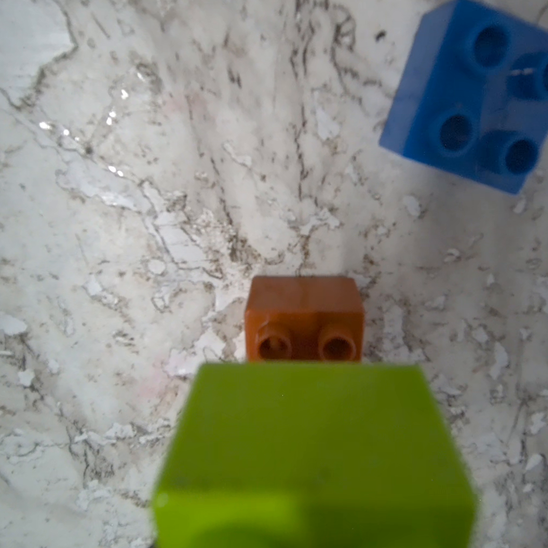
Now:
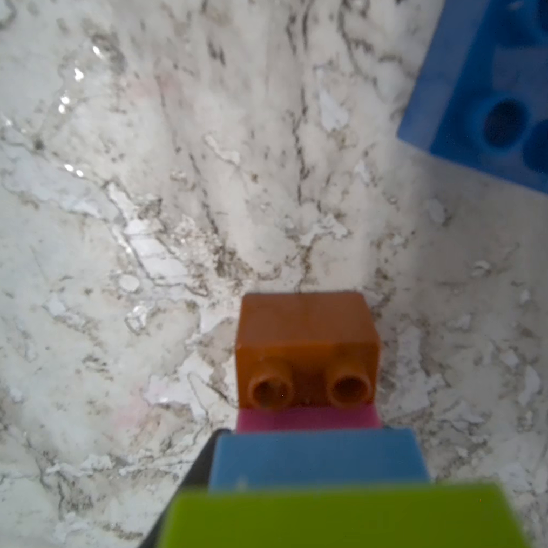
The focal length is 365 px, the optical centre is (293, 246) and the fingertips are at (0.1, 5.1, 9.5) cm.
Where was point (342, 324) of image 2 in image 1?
[333, 298]
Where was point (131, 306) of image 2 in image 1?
[157, 287]
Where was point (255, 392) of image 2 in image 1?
[260, 349]
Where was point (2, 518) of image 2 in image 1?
[32, 485]
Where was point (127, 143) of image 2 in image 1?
[161, 149]
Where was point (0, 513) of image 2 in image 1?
[30, 480]
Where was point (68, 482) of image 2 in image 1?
[93, 451]
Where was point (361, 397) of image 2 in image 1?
[348, 356]
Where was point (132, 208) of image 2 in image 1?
[161, 203]
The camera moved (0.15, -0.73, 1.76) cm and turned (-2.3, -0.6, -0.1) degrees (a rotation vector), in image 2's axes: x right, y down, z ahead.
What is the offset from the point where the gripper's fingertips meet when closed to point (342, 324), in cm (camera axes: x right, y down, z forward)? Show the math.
In image 1: (333, 298)
Lens distortion: small
Without the rotation = (333, 298) rotated by (2.3, 0.6, 0.1) degrees = (337, 283)
Disparity in y = 283 - 324 = -41 px
Pixels from centre = 283 - 246 = 37 px
Depth = (focal length * move down - pixels from centre * move ahead) / disparity = (365 * (-0.73) - 37 * 1.76) / (-41) = (-266.45 - 65.12) / (-41) = -331.57 / (-41) = 8.1 cm
Right of the camera = (x - centre x) * depth / focal length = (342 - 293) * 8.1 / 365 = 1.1 cm
Down from the camera = (y - centre y) * depth / focal length = (324 - 246) * 8.1 / 365 = 1.7 cm
Offset = (right, down, depth) - fingertips = (1.1, 1.7, 8.1) - (0.1, 5.1, 9.5) = (1.0, -3.4, -1.4) cm
Between the fingers? no
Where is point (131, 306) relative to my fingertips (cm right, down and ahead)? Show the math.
In image 1: (157, 287)
Lens distortion: small
Without the rotation = (157, 287) rotated by (2.3, 0.6, 0.1) degrees = (162, 272)
Disparity in y = 272 - 306 = -34 px
Pixels from centre = 272 - 246 = 26 px
Depth = (focal length * move down - pixels from centre * move ahead) / disparity = (365 * (-0.73) - 26 * 1.76) / (-34) = (-266.45 - 45.76) / (-34) = -312.21 / (-34) = 9.2 cm
Right of the camera = (x - centre x) * depth / focal length = (131 - 293) * 9.2 / 365 = -4.1 cm
Down from the camera = (y - centre y) * depth / focal length = (306 - 246) * 9.2 / 365 = 1.5 cm
Offset = (right, down, depth) - fingertips = (-4.1, 1.5, 9.2) - (0.1, 5.1, 9.5) = (-4.2, -3.6, -0.3) cm
Between the fingers? no
